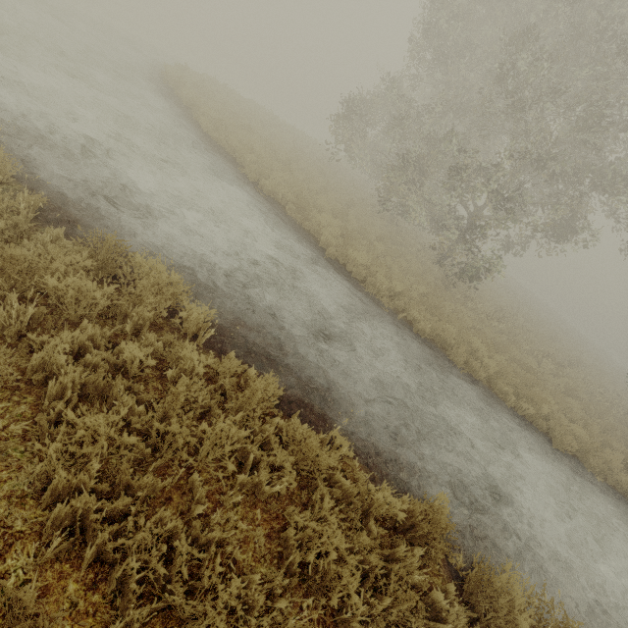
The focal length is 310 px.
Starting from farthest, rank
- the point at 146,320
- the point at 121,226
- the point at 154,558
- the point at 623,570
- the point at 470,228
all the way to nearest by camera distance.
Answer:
the point at 470,228 > the point at 623,570 > the point at 121,226 > the point at 146,320 > the point at 154,558

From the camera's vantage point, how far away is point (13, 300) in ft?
10.00

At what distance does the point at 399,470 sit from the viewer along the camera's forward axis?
16.6 ft

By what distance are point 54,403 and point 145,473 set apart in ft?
3.38

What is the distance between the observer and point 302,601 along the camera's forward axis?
2.99 meters

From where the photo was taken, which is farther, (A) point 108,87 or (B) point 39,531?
(A) point 108,87

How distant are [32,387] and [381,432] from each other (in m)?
4.84

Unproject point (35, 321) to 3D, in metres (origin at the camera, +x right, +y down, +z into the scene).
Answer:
(-3.01, 0.08, 3.40)

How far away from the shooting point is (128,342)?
3.57m

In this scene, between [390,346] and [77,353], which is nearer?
[77,353]

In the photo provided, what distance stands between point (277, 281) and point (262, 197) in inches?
200

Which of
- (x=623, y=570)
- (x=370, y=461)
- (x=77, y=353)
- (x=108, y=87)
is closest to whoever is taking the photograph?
(x=77, y=353)

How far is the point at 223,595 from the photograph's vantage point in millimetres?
2230

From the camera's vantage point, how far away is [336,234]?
11.4 m

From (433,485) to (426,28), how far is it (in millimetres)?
17700

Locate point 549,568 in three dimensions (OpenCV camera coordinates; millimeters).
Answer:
(4043, 4381, 5402)

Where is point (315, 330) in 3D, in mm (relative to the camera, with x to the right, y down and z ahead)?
(32, 351, 6809)

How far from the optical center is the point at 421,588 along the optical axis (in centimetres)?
340

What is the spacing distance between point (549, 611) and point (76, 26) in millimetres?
24313

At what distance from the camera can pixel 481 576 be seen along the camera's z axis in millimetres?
3908

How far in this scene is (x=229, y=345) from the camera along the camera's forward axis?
495 cm

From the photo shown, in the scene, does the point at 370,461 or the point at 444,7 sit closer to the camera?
the point at 370,461
